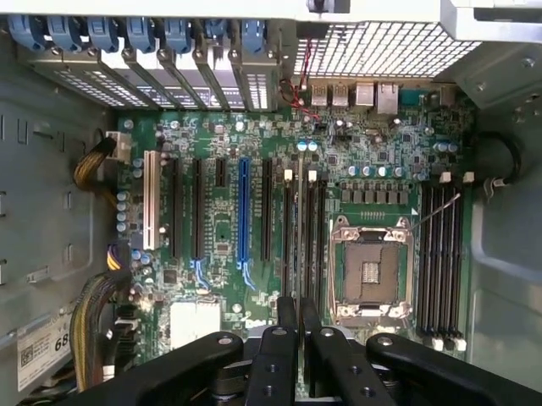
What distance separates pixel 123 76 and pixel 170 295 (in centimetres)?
18.9

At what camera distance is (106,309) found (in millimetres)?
295

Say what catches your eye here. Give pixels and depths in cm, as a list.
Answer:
- processor socket (370, 271): 30.1 cm

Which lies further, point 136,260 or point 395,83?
point 136,260

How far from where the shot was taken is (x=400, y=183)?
300 mm

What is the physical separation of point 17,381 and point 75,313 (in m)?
0.05

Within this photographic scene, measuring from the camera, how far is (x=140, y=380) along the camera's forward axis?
8.0 cm

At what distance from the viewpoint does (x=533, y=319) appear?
229 mm

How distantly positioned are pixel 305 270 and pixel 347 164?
0.336 feet

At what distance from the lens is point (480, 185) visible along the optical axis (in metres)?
0.29

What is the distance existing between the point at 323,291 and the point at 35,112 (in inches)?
10.07

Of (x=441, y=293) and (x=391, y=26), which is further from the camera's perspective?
(x=441, y=293)

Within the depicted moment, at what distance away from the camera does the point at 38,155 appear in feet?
0.69

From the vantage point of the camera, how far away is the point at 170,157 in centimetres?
30.0

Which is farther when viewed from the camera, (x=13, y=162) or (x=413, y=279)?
(x=413, y=279)

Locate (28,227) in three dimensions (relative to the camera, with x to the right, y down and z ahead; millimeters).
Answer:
(-149, 13, 203)

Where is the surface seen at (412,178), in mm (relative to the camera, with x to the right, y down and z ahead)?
(129, -25, 300)

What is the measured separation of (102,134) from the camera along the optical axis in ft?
0.94
